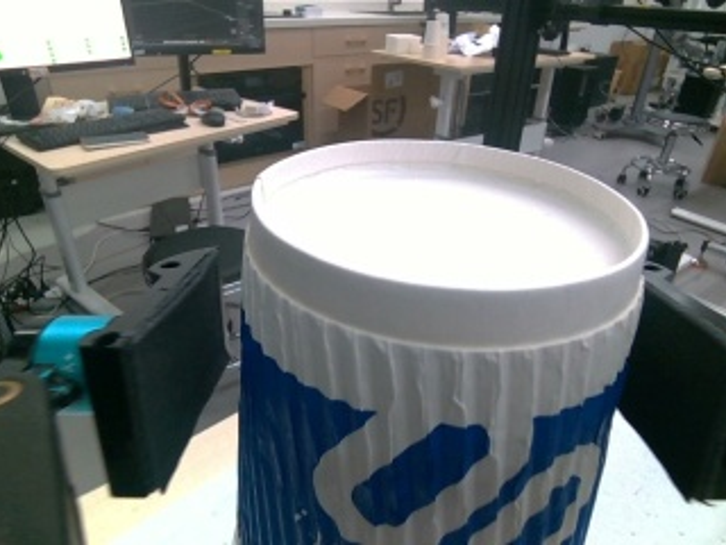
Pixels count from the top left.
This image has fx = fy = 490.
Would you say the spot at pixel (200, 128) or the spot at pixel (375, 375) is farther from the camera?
the spot at pixel (200, 128)
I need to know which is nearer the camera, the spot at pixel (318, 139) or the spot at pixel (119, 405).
the spot at pixel (119, 405)
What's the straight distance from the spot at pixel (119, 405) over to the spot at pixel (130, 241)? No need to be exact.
approx. 2.3m
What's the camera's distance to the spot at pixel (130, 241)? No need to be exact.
approx. 2.2m
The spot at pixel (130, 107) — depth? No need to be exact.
approx. 1.5m
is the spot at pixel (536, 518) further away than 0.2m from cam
no
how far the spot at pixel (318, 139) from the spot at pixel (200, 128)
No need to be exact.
approx. 1.6m
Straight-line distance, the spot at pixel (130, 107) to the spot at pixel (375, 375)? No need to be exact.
approx. 1.7m
